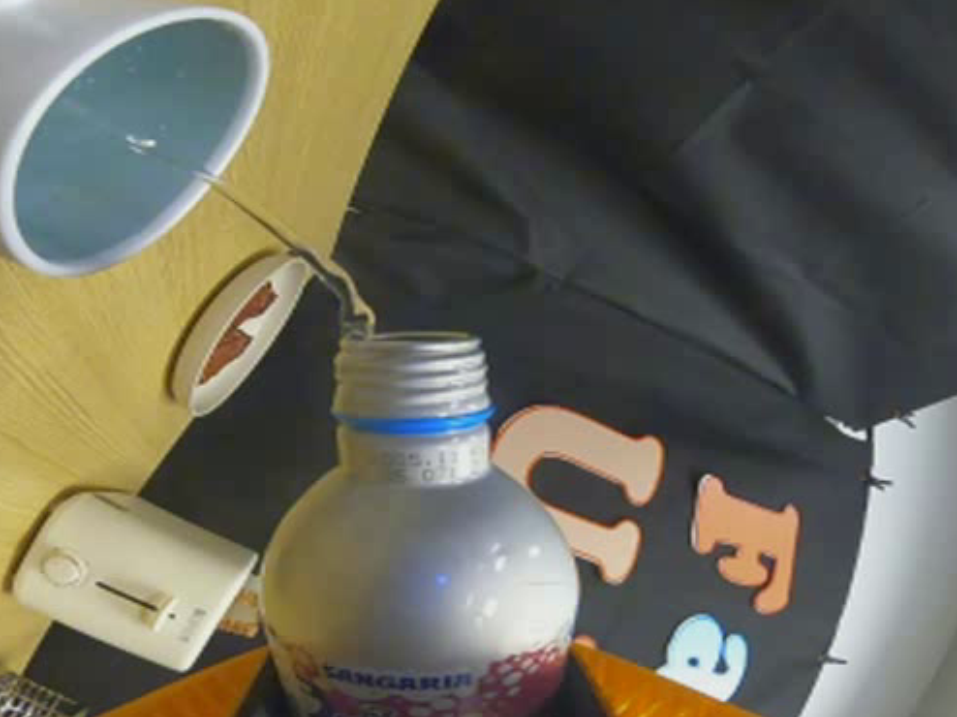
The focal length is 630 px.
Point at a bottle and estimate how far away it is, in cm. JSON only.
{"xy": [419, 574], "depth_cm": 10.3}
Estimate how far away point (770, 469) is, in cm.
103.7
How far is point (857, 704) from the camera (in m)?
1.354
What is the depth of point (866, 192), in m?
0.625
